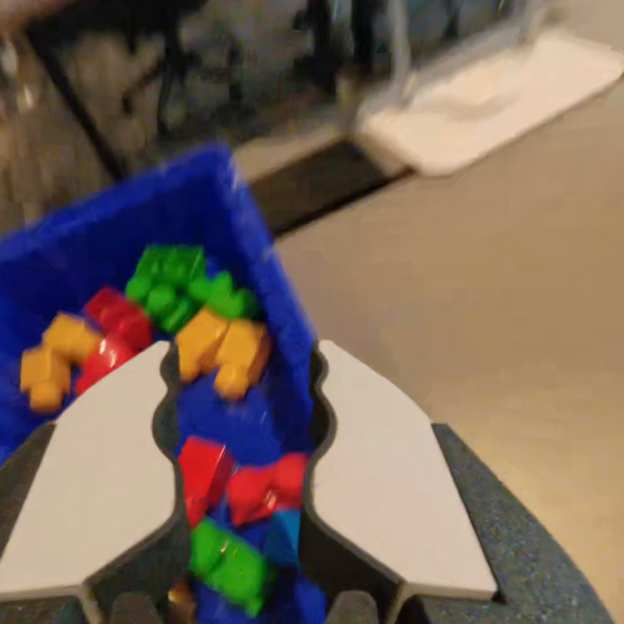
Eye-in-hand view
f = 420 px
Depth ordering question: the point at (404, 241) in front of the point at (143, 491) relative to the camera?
no
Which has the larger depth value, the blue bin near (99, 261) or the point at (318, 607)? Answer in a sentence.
I'd go with the blue bin near (99, 261).
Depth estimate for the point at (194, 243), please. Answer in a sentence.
It's 42.7 cm away.
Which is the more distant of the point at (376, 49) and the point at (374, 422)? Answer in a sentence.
The point at (376, 49) lies farther out.
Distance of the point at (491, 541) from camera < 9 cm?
yes
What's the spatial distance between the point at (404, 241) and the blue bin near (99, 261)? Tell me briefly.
Roughly 29.3 cm in a straight line.
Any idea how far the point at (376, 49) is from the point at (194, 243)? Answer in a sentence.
The distance is about 212.7 cm.
